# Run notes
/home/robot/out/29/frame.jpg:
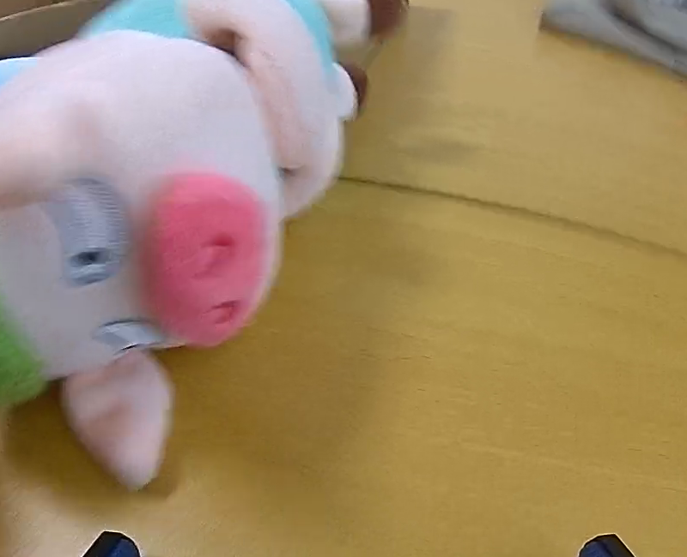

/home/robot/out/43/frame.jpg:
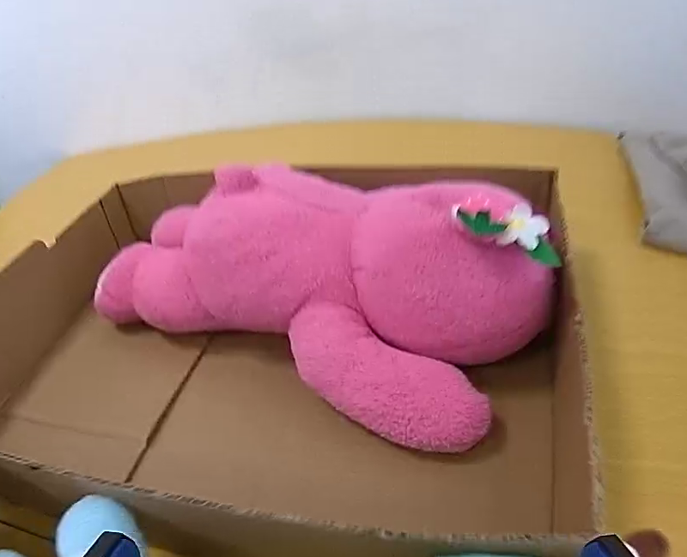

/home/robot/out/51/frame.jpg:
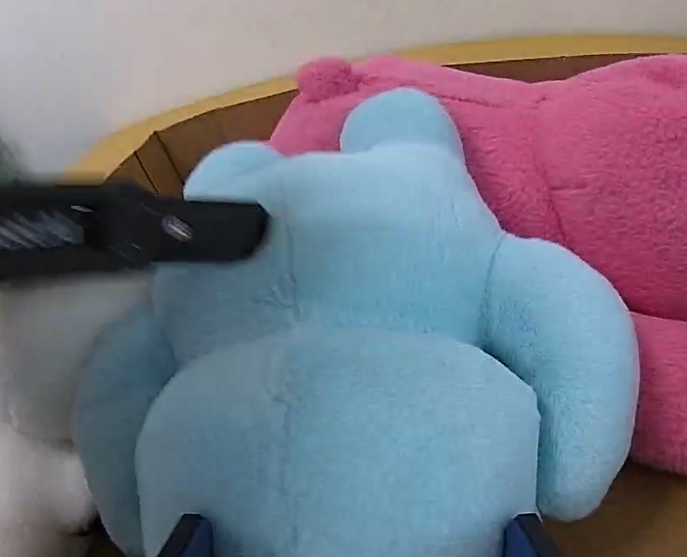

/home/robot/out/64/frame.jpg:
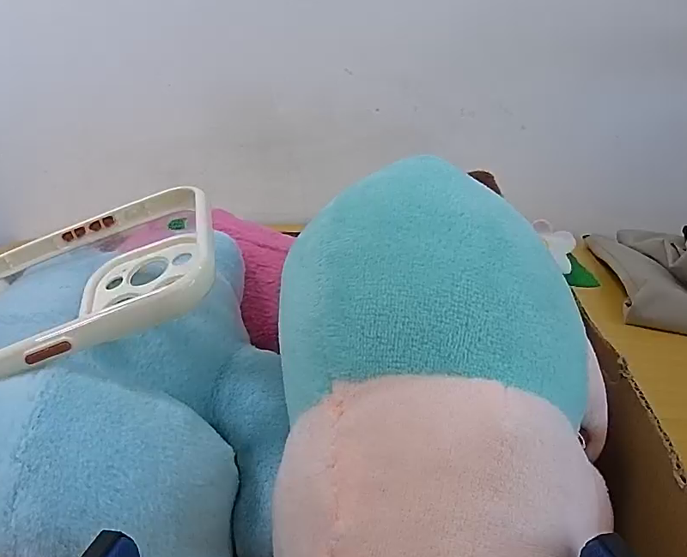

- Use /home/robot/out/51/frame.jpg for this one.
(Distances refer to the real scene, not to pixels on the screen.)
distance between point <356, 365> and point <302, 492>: 3.2 centimetres
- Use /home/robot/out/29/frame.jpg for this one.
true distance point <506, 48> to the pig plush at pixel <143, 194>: 38.9 centimetres
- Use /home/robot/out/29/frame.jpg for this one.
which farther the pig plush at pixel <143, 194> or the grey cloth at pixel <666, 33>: The grey cloth
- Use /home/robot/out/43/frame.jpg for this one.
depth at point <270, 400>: 33.8 centimetres
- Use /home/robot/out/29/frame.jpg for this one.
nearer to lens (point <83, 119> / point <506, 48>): Point <83, 119>
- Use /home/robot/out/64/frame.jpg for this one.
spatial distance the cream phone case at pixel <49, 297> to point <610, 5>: 88.5 centimetres
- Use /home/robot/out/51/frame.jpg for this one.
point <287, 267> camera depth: 13.7 centimetres
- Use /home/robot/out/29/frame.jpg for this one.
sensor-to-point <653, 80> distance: 40.1 centimetres
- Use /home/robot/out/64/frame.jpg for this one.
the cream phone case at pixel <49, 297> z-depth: 17.7 centimetres
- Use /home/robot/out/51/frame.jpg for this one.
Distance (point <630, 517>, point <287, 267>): 14.7 centimetres
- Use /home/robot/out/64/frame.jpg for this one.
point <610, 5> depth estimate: 70.3 centimetres
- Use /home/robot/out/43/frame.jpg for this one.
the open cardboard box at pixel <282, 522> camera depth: 18.9 centimetres
